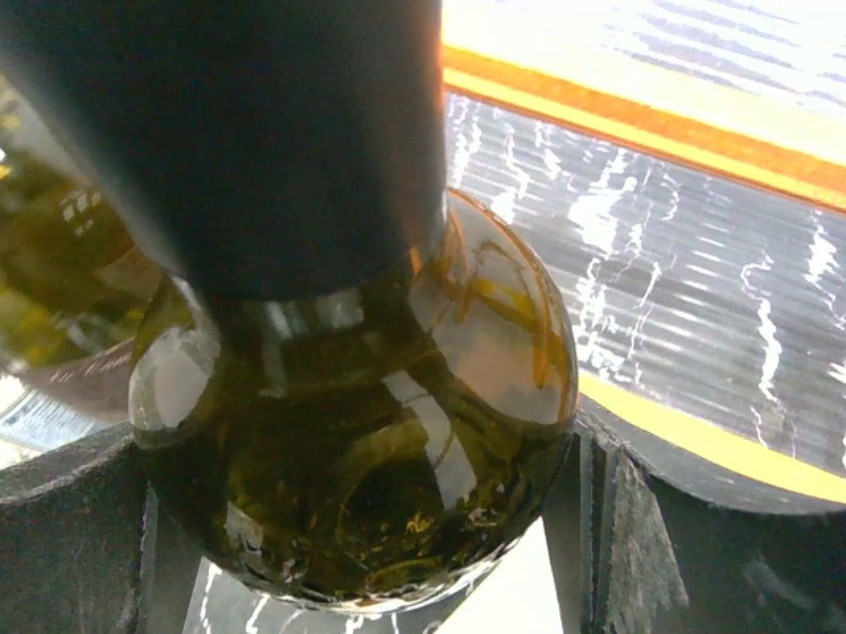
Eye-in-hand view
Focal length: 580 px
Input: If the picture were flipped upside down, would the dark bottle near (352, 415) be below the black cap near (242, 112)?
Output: no
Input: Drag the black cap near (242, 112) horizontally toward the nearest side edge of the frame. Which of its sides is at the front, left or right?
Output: left
